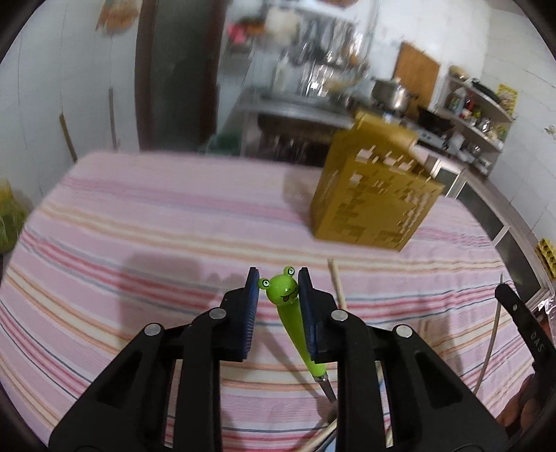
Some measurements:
the spot at 317,65 camera depth: 106.7 centimeters
depth difference (the striped tablecloth located at 156,223 farther than the spot at 238,374): 10.0 centimeters
further back: the perforated holder located at 374,195 or the spot at 312,311: the perforated holder located at 374,195
the spot at 342,240 distance to camera: 28.2 centimeters
the spot at 112,131 range from camera: 121.0 centimeters
line length the perforated holder located at 374,195 to the striped tablecloth located at 156,223: 26.9 centimeters
depth of the spot at 394,189: 22.2 centimeters
camera depth of the spot at 288,39: 93.4 centimeters
